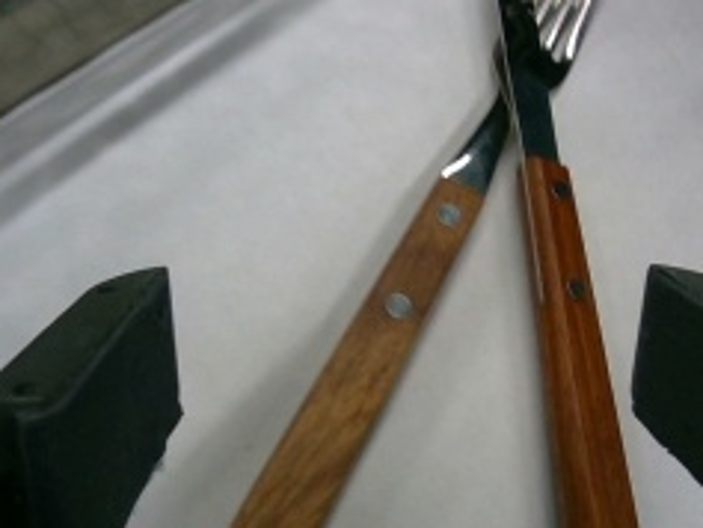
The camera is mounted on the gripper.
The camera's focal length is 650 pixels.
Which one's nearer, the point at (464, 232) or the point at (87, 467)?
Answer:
The point at (87, 467).
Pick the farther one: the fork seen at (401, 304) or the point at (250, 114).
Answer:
The point at (250, 114).
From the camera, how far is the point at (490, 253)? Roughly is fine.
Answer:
168 mm.
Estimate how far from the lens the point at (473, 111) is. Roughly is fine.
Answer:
186 mm.
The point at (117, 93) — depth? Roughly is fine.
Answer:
169 mm.
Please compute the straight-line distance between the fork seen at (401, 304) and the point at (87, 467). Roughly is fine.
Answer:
87 mm.
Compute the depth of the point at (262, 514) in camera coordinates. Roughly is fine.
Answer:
127 mm.
